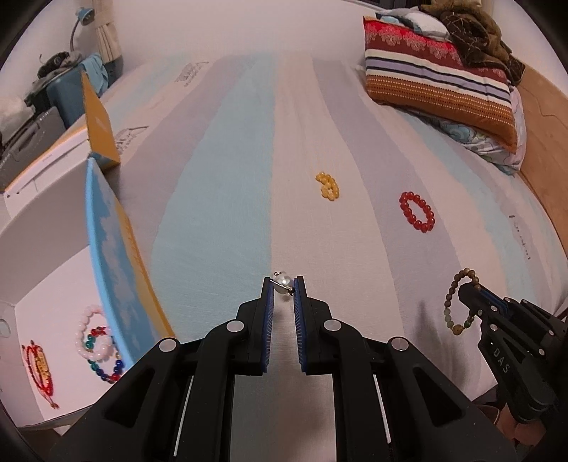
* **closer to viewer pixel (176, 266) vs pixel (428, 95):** Pixel (176, 266)
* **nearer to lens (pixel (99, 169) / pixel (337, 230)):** Pixel (99, 169)
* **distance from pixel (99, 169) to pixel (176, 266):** 150 millimeters
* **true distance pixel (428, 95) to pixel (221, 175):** 751 millimeters
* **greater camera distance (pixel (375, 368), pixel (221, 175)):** Pixel (221, 175)
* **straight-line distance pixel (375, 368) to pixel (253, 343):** 45 millimeters
